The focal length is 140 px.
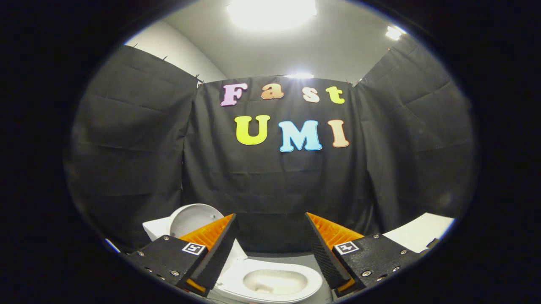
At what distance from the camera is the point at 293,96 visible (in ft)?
4.364

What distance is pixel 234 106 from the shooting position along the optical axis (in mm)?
1310

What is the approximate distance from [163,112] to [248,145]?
0.937 metres

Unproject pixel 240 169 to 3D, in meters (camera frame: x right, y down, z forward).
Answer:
(-0.277, 0.115, 1.101)

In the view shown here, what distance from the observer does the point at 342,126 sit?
1.203m

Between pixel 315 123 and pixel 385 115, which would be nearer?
pixel 385 115

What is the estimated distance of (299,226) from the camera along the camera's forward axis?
3.186ft

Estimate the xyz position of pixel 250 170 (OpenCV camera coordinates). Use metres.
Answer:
(-0.195, 0.121, 1.097)

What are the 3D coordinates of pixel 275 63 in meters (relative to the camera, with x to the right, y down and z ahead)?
(0.037, -2.626, 2.638)

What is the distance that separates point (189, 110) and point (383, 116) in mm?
1923

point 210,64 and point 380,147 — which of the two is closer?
point 380,147

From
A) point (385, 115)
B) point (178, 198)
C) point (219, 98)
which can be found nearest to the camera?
point (385, 115)

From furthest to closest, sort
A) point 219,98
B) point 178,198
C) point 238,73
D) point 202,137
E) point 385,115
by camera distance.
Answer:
point 238,73 → point 219,98 → point 202,137 → point 178,198 → point 385,115

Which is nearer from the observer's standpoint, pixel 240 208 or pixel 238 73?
pixel 240 208

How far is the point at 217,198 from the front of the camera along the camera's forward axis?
3.424 ft

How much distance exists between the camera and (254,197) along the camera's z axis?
3.422 ft

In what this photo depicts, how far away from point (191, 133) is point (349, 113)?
1.640 metres

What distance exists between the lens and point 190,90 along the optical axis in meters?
1.287

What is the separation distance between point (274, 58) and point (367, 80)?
2.438m

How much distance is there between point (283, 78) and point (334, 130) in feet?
3.150

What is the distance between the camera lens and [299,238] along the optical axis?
947 mm

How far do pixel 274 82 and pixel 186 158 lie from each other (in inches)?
52.90

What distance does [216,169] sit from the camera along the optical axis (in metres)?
1.107
